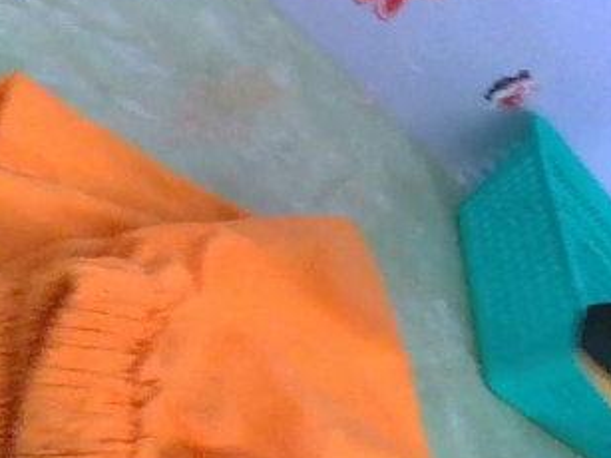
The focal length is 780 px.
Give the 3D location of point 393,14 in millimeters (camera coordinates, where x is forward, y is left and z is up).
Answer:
(621, -69, 166)

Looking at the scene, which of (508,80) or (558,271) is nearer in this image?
(558,271)

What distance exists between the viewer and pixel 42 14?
397 millimetres

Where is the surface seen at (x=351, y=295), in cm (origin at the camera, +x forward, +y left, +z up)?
(39.8, -2.4, -3.4)

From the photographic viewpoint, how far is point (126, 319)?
263 mm

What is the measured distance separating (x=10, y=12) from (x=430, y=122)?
0.409 meters

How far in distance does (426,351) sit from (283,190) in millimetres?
160

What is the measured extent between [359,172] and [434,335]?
135 millimetres

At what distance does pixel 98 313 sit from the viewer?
0.828 feet

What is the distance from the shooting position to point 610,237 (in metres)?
0.787

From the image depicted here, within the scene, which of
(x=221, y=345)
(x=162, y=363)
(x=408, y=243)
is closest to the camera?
(x=162, y=363)

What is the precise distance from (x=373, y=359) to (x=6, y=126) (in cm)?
20.0

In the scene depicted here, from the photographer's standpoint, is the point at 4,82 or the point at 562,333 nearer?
the point at 4,82

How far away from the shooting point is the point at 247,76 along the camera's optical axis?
531 mm

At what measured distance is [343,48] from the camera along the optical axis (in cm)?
64.4

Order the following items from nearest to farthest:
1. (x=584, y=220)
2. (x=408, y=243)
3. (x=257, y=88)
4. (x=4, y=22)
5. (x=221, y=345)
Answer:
(x=221, y=345)
(x=4, y=22)
(x=257, y=88)
(x=408, y=243)
(x=584, y=220)

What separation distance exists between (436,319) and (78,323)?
1.265 ft

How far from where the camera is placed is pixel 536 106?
27.20 inches

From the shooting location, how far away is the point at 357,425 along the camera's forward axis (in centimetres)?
35.0

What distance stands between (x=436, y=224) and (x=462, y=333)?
0.345 feet

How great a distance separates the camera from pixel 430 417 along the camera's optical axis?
51.4 cm

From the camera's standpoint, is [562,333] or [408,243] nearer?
[562,333]

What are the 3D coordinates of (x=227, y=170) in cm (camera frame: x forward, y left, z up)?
(46.1, 4.5, 3.4)
